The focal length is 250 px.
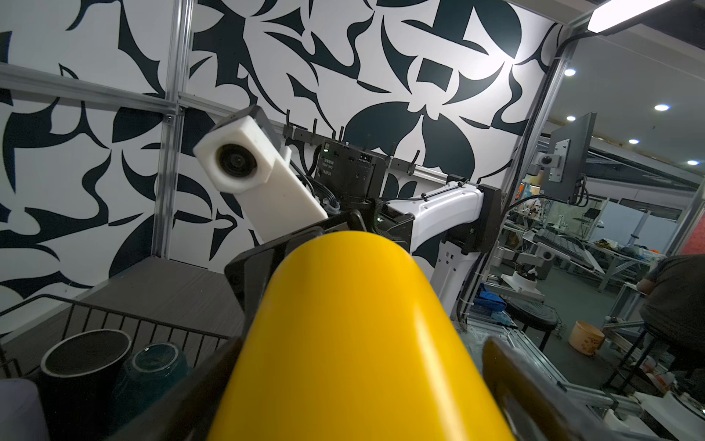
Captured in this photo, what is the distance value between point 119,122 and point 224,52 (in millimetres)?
320

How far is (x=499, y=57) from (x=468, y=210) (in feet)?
2.011

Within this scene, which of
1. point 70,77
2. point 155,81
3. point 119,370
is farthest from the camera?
point 155,81

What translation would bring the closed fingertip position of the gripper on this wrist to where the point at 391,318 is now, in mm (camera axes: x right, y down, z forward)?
(10, -19, -18)

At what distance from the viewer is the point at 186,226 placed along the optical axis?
821mm

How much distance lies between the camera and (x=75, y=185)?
1.730 feet

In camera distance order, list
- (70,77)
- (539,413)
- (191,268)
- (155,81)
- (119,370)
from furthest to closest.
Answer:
(191,268), (155,81), (70,77), (119,370), (539,413)

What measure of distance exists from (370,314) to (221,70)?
86.9cm

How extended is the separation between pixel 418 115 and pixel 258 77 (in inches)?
19.64

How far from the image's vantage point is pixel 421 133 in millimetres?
791

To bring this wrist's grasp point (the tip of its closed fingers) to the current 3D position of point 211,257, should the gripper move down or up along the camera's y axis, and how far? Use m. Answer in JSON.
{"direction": "down", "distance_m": 0.095}

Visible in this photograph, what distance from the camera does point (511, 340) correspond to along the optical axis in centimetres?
85.8

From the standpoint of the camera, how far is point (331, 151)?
227mm

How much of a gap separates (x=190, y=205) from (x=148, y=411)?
90.5 centimetres

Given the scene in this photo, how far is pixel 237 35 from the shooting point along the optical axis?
0.702m

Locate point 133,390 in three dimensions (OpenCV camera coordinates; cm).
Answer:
(-26.9, 19.9, 29.2)

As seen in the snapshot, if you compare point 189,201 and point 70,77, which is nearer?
point 70,77

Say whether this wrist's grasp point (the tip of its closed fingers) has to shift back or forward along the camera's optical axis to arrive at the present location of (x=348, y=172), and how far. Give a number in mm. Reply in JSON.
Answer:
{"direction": "forward", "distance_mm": 137}

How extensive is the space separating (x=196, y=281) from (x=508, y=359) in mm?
836

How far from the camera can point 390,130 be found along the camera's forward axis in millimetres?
783

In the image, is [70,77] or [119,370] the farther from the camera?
[70,77]

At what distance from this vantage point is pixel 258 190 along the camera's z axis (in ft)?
0.521

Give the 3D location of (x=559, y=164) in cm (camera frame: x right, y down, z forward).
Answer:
(59.8, -13.5, 73.4)

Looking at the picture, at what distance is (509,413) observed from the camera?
0.263 feet

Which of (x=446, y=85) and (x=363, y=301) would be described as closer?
(x=363, y=301)

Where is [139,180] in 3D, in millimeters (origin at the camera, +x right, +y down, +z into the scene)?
(-623, -84, 694)

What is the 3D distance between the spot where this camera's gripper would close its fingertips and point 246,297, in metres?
0.073
